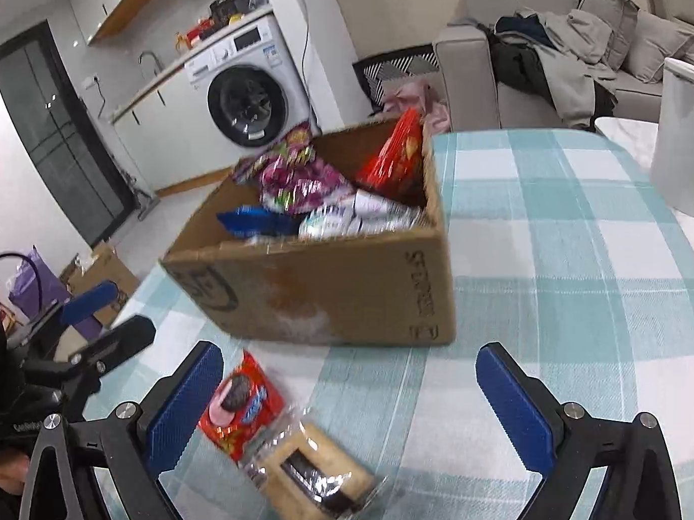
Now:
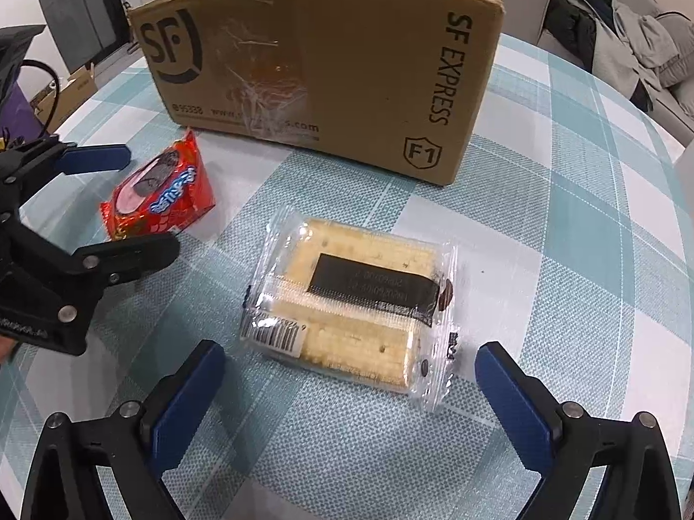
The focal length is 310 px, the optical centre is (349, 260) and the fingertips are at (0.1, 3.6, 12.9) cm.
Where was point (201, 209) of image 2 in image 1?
[278, 412]
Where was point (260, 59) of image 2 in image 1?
[283, 296]
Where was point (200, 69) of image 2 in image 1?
[237, 303]
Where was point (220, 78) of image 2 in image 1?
[256, 308]
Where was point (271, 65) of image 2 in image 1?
[291, 304]
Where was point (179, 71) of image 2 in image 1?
[219, 304]
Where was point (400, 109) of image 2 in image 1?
[398, 313]
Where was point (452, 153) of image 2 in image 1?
[446, 326]
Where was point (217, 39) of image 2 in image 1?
[244, 286]
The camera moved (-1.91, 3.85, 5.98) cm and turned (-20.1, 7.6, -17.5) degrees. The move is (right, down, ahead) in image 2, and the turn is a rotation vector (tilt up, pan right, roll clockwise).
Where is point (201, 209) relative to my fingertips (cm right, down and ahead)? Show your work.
Same point in image 1: (278, 412)
Lens distortion: too large to triangulate
Depth by eye ≈ 14.4 cm
Right of the camera ≈ -7.6 cm
Down from the camera ≈ -2.6 cm
Offset = (right, down, depth) - fingertips = (-7.6, -2.6, 14.4) - (0.1, 3.6, 12.9) = (-7.7, -6.2, 1.5) cm
Between the fingers? no
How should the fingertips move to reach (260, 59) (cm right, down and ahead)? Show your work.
Same point in image 1: (283, 296)
Lens distortion: too large to triangulate
Depth by eye ≈ 12.3 cm
Right of the camera ≈ -4.3 cm
Down from the camera ≈ -9.8 cm
Offset = (right, down, depth) - fingertips = (-4.3, -9.8, 12.3) - (0.1, 3.6, 12.9) = (-4.4, -13.4, -0.6) cm
Between the fingers? no
